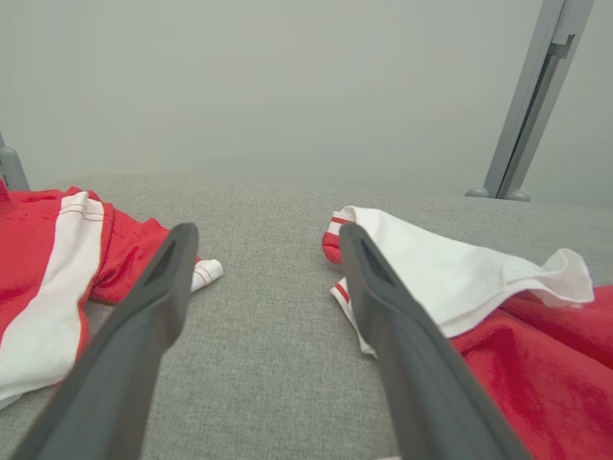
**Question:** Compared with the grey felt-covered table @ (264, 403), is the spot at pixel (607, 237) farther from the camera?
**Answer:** Yes

